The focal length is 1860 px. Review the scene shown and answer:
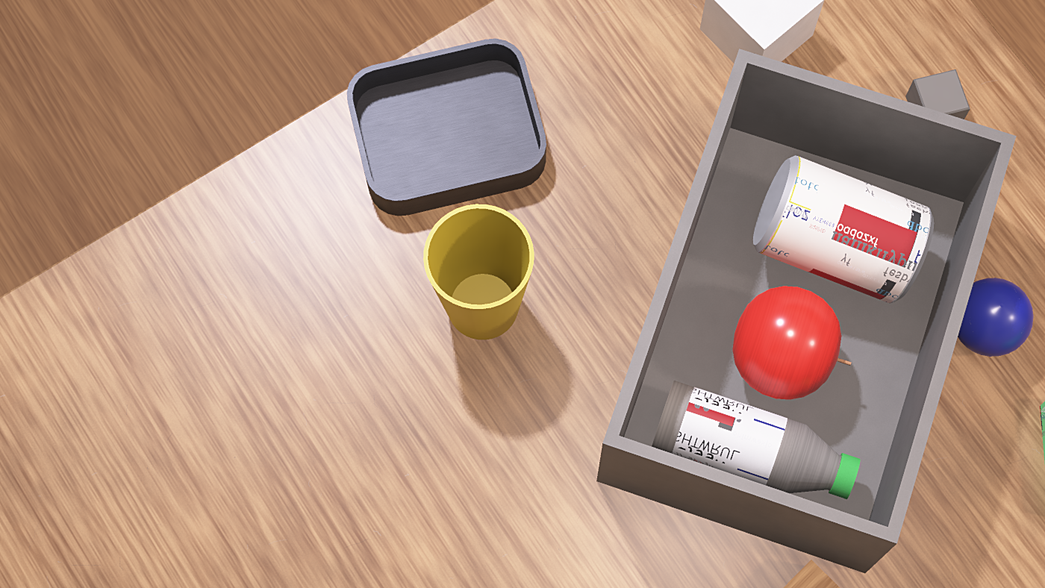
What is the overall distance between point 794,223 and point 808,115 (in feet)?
0.32

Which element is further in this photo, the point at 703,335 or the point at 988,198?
the point at 703,335

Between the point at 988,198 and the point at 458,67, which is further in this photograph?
the point at 458,67

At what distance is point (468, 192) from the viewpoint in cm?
138.3

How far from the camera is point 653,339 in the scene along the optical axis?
1270mm

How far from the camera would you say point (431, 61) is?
1.41m

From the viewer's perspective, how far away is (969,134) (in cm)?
128.7

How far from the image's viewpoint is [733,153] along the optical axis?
1.41 metres

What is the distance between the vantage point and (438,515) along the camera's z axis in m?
1.33

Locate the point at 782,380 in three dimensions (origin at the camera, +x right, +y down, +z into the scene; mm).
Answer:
(180, 60, 1289)

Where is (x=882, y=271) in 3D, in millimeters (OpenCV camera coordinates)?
(252, -15, 1302)

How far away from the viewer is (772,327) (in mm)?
1284

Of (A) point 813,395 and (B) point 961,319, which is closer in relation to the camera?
(B) point 961,319

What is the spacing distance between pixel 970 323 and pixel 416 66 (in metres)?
0.45

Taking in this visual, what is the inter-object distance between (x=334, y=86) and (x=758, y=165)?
0.88 metres

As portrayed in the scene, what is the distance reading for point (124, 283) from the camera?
4.530ft

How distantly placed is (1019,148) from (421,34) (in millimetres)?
947

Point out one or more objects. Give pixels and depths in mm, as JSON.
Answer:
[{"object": "can", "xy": [843, 230], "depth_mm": 1294}, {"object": "cup", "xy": [479, 268], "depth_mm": 1368}]
